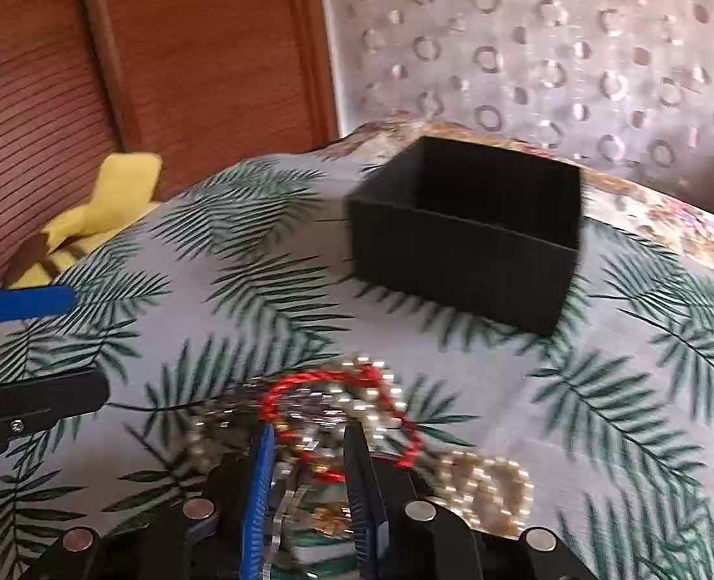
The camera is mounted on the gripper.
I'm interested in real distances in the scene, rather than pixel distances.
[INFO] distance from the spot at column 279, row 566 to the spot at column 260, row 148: 1.19 meters
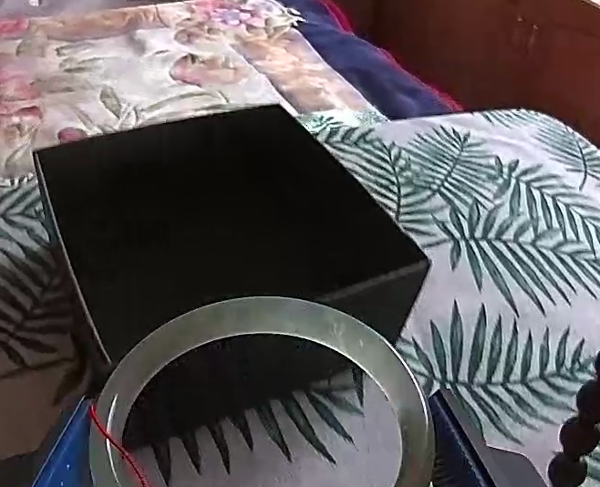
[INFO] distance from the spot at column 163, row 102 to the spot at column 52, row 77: 0.25 meters
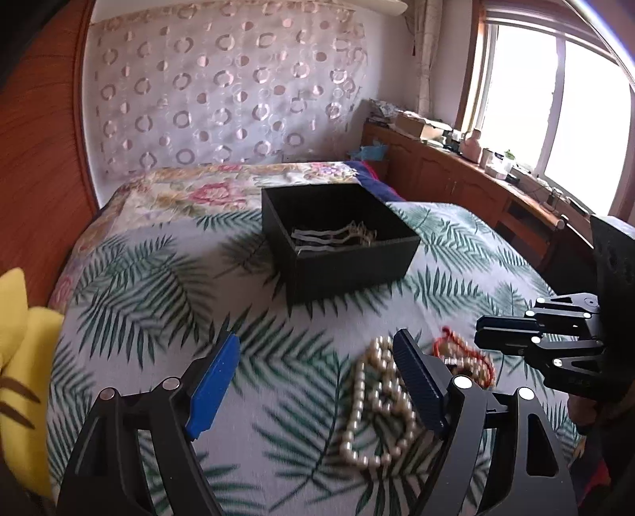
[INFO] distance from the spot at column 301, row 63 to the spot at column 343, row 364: 2.12 meters
